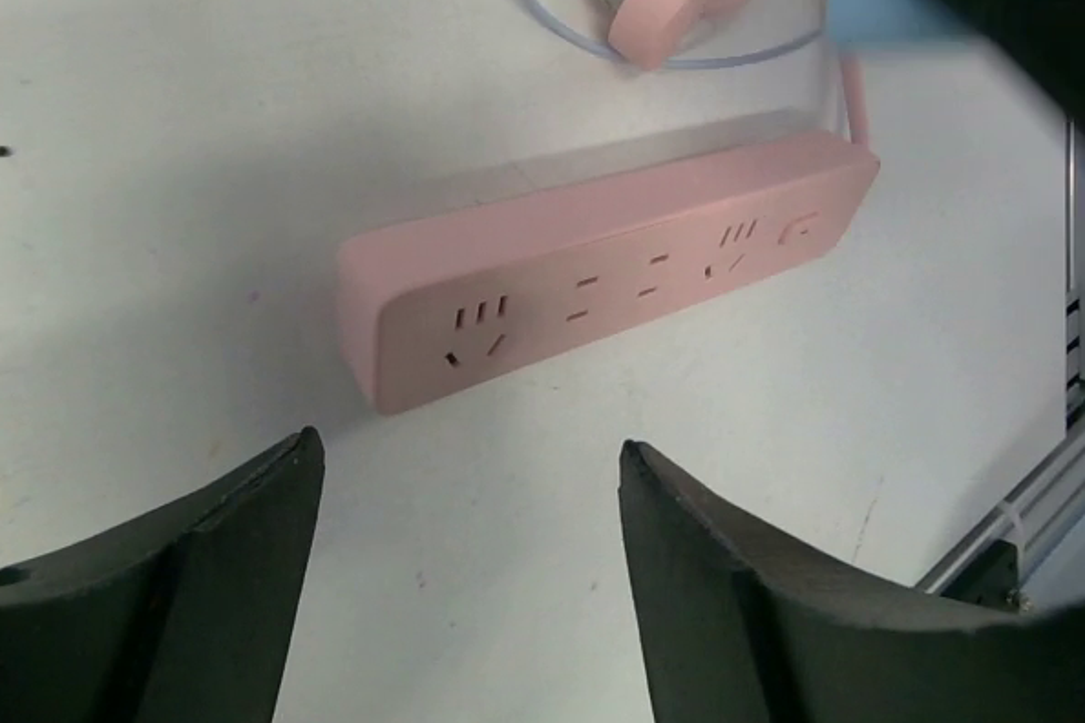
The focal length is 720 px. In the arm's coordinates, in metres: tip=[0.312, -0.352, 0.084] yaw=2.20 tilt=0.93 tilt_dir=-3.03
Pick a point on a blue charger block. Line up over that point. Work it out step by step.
Blue charger block: pixel (875, 8)
Going straight down, the gripper lands at: (346, 406)
Gap right in the image ≈ 0.085 m
Gap up in the image ≈ 0.096 m
Image right, in the arm's axes = (cos(yaw), sin(yaw)) = (cos(2.20), sin(2.20)) = (-0.589, 0.808)
Image up, in the arm's axes = (-sin(yaw), cos(yaw)) = (-0.808, -0.589)
Move = gap right × image right + gap up × image up = 0.085 × (-0.589, 0.808) + 0.096 × (-0.808, -0.589) = (-0.128, 0.012) m
New position = tip + move = (0.312, -0.352) + (-0.128, 0.012) = (0.184, -0.340) m
Length of the move = √((-0.128)² + 0.012²) = 0.129 m
Already lined up (within 0.02 m)? 0.129 ≥ 0.02, so no
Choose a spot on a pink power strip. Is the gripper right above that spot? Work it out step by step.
Pink power strip: pixel (461, 298)
Going straight down, the gripper lands at: (346, 406)
Gap right in the image ≈ 0.014 m
Gap up in the image ≈ 0.032 m
Image right, in the arm's axes = (cos(yaw), sin(yaw)) = (cos(2.20), sin(2.20)) = (-0.589, 0.808)
Image up, in the arm's axes = (-sin(yaw), cos(yaw)) = (-0.808, -0.589)
Move = gap right × image right + gap up × image up = 0.014 × (-0.589, 0.808) + 0.032 × (-0.808, -0.589) = (-0.034, -0.008) m
New position = tip + move = (0.312, -0.352) + (-0.034, -0.008) = (0.278, -0.360) m
Length of the move = √((-0.034)² + (-0.008)²) = 0.035 m
Lined up (within 0.02 m)? 0.035 ≥ 0.02, so no
